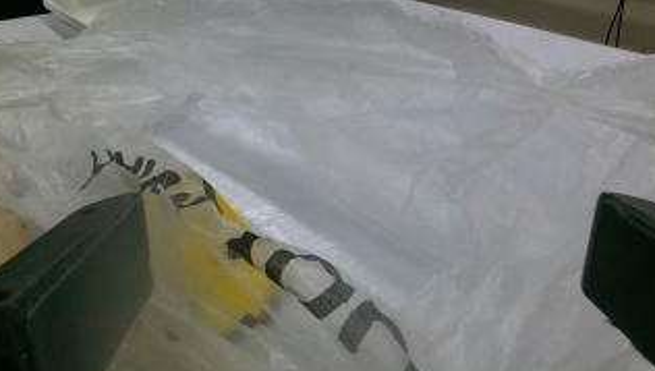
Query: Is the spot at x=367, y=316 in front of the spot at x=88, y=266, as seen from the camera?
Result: Nope
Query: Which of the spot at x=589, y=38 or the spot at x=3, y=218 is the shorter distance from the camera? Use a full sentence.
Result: Out of the spot at x=589, y=38 and the spot at x=3, y=218, closest to the camera is the spot at x=3, y=218.
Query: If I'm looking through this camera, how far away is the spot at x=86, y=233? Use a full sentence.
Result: Seen from the camera, the spot at x=86, y=233 lies at a depth of 73 millimeters.
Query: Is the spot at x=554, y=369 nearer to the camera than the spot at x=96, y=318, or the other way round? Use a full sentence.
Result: Comparing the spot at x=96, y=318 with the spot at x=554, y=369, the nearer to the camera is the spot at x=96, y=318.
